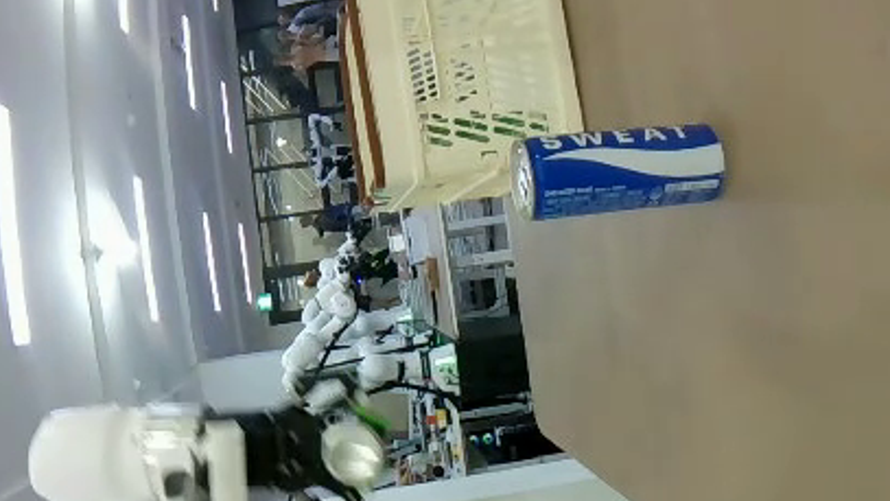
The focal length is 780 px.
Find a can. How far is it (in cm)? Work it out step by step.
Position in the image: (593, 171)
Endpoints: (613, 133), (621, 209)
Size in pixels = sqrt((621 - 613)^2 + (209 - 133)^2) = 76 px
Actual size: about 4.8 cm
Depth = focal length * actual size / size in pixels = 780 * 4.8 / 76 = 49.3 cm
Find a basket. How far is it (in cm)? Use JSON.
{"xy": [462, 51], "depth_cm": 69.2}
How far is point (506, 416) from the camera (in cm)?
401.0
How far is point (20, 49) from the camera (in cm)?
317.2
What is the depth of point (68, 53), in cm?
379.9
